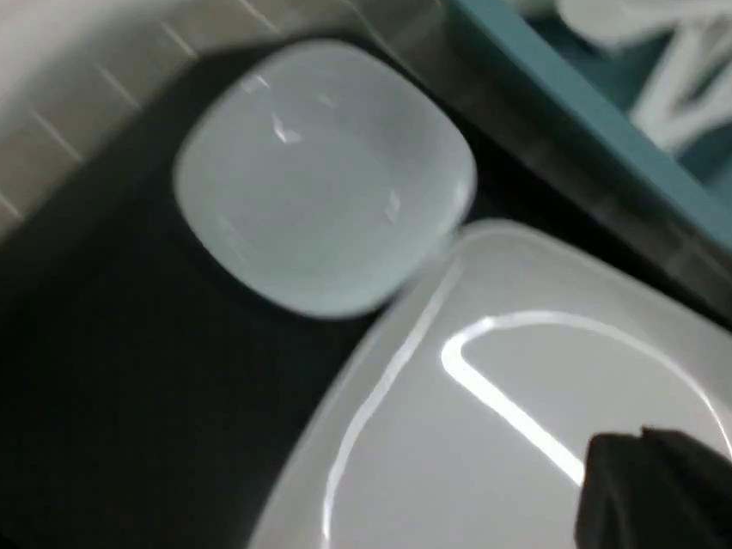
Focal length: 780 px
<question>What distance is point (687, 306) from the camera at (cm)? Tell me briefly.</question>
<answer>Point (687, 306) lies at roughly 39.5cm from the camera.</answer>
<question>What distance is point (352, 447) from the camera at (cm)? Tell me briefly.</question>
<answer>Point (352, 447) lies at roughly 36.8cm from the camera.</answer>
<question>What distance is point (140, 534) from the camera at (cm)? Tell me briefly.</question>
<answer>Point (140, 534) lies at roughly 35.2cm from the camera.</answer>
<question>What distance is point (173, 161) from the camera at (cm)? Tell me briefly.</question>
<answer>Point (173, 161) lies at roughly 36.8cm from the camera.</answer>
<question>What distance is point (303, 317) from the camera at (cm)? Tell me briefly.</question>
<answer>Point (303, 317) lies at roughly 37.7cm from the camera.</answer>
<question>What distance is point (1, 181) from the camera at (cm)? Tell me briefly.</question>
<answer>Point (1, 181) lies at roughly 37.2cm from the camera.</answer>
